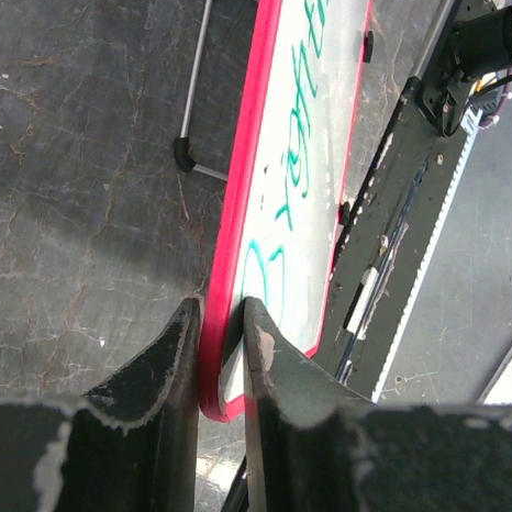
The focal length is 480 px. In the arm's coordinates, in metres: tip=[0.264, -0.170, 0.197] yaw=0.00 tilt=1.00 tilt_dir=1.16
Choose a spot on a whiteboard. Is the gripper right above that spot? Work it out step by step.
Whiteboard: at (273, 258)
Where the gripper would land: (71, 279)
Offset right in the picture ≈ 0.026 m
Offset up in the picture ≈ 0.016 m
Picture right, in the arm's axes = (cos(yaw), sin(yaw)) = (cos(0.00), sin(0.00)) = (1.000, 0.000)
Picture up, in the arm's axes = (-sin(yaw), cos(yaw)) = (0.000, 1.000)
Move = offset right × picture right + offset up × picture up = 0.026 × (1.000, 0.000) + 0.016 × (0.000, 1.000) = (0.026, 0.016) m
Goal = tip + move = (0.264, -0.170) + (0.026, 0.016) = (0.290, -0.154) m
Length of the move = √(0.026² + 0.016²) = 0.031 m
Lined up (within 0.02 m)? 0.031 ≥ 0.02, so no
